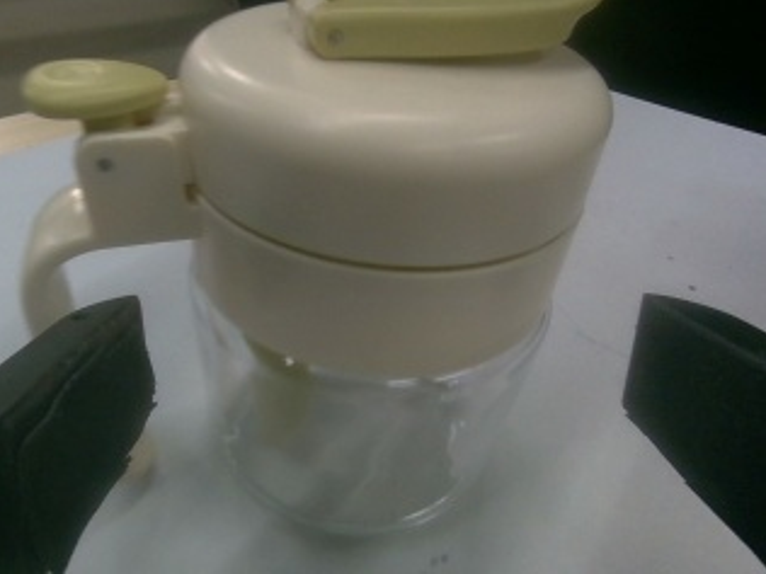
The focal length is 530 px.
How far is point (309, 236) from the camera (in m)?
0.072
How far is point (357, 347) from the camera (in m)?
0.080
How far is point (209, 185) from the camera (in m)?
0.080
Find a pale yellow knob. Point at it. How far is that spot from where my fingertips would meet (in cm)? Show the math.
Where the fingertips would meet: at (382, 313), depth ~ 11.2 cm
Pale yellow knob: at (105, 93), depth ~ 7.6 cm
Ahead = object depth - fingertip depth = 7.6 - 11.2 = -3.6 cm
Right of the fingertips ~ -4.4 cm
Down from the fingertips ~ -3.4 cm
Straight-line distance = sqrt(ahead**2 + right**2 + down**2) = sqrt((-3.6)**2 + (-4.4)**2 + (-3.4)**2) = 6.6 cm
